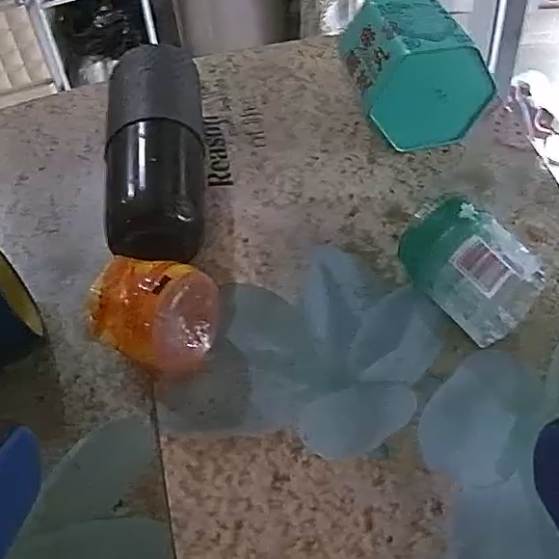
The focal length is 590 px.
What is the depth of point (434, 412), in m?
0.33
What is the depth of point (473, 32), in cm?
115.6
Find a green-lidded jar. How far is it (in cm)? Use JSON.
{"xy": [458, 253], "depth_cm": 32.9}
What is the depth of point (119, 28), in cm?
165.8
